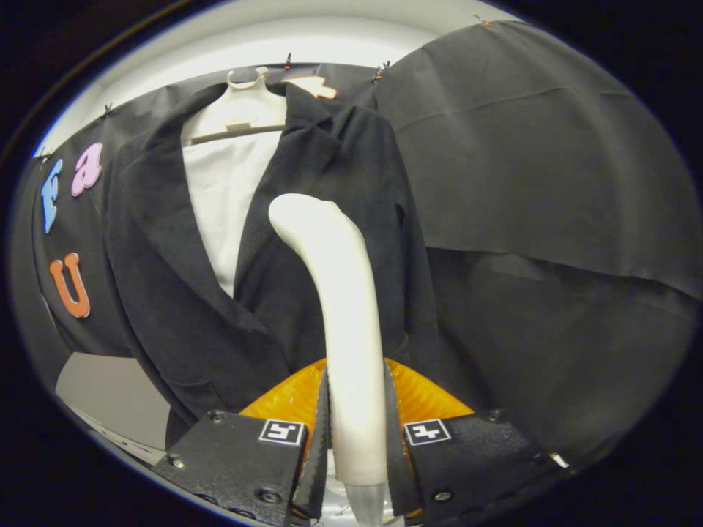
Give me the depth of the dark textured jacket @ (178, 293). (in m) Answer in JSON.
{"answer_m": 0.174}
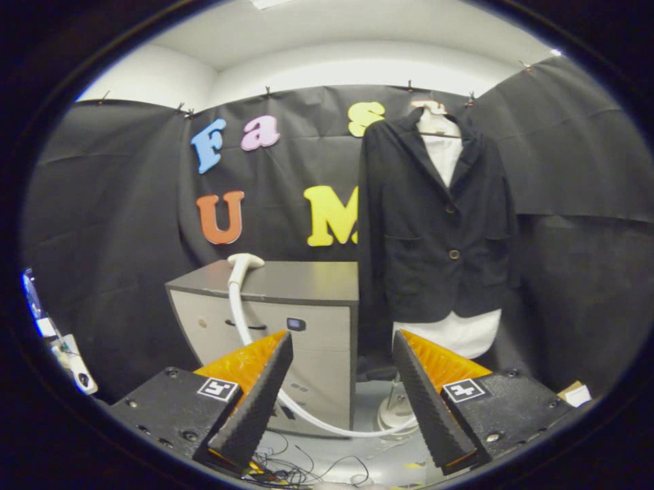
Give me the depth of the black jacket @ (434, 218). (in m) Answer in JSON.
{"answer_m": 0.465}
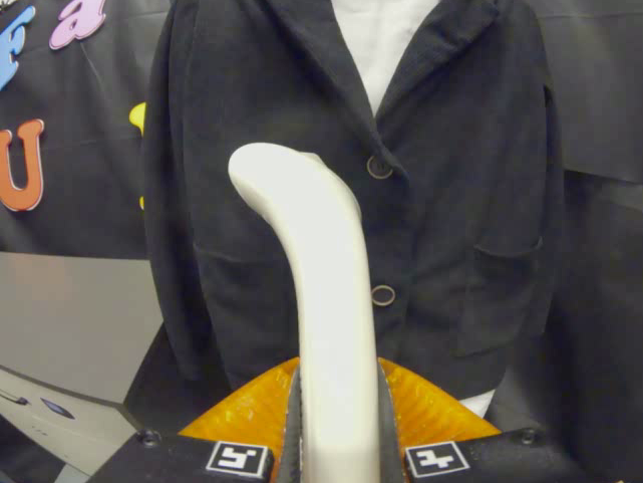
Give me the depth of pixel (376, 16). (in m) Answer in JSON.
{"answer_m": 0.215}
